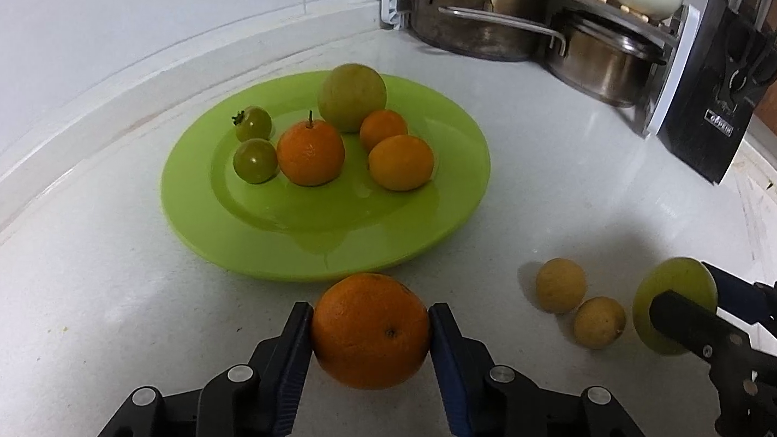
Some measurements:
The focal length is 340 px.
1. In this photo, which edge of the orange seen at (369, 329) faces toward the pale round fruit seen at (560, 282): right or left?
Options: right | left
right
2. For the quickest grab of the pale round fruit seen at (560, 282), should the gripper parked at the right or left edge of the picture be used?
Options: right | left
right
